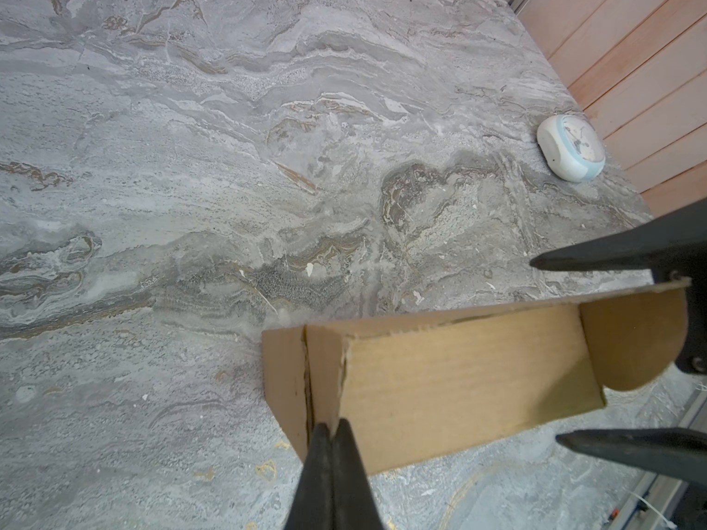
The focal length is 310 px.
**Question:** how far do I still have to push forward to be even with the paper box at (450, 383)
A) 2.4 inches
B) 1.3 inches
**Answer:** B

**Question:** Before grasping the paper box at (450, 383), should you move the gripper right?
A) Yes
B) No
**Answer:** A

